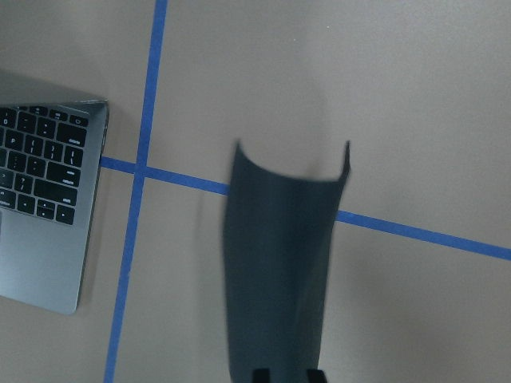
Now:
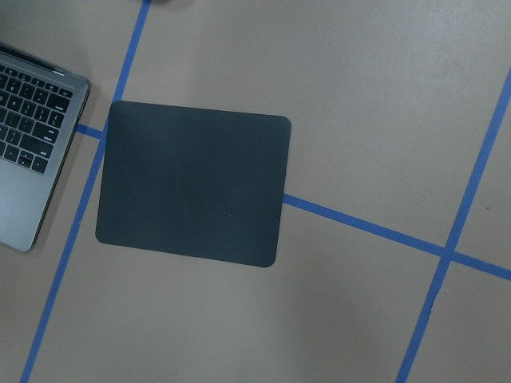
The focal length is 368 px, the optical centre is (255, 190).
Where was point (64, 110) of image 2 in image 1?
[81, 144]
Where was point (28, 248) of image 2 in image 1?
[73, 311]
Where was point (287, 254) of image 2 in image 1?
[387, 287]
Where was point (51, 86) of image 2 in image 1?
[57, 113]
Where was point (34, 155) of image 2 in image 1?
[56, 204]
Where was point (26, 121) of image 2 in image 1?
[35, 162]
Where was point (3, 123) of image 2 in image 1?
[5, 167]
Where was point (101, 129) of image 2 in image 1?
[134, 161]
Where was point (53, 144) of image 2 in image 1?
[76, 187]
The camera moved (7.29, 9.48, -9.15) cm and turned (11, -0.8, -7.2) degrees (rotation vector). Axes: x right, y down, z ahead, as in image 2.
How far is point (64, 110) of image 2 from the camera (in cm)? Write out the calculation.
Same point in image 1: (81, 144)
Lens distortion: small
Without the rotation = (81, 144) rotated by (-11, 0.8, 7.2) degrees = (92, 194)
Parallax in y = 194 − 110 = 84 px
Pixels from centre = 194 − 190 = 4 px
Depth = (focal length × move down − pixels from centre × move ahead) / parallax = (368 × 9.48 − 4 × (-9.15)) / 84 = (3488.64 − (-36.6)) / 84 = 3525.24 / 84 = 42.0 cm
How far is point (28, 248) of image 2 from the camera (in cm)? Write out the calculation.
Same point in image 1: (73, 311)
Lens distortion: small
Without the rotation = (73, 311) rotated by (-11, 0.8, 7.2) degrees = (46, 368)
Parallax in y = 368 − 248 = 120 px
Pixels from centre = 368 − 190 = 178 px
Depth = (focal length × move down − pixels from centre × move ahead) / parallax = (368 × 9.48 − 178 × (-9.15)) / 120 = (3488.64 − (-1628.7)) / 120 = 5117.34 / 120 = 42.6 cm
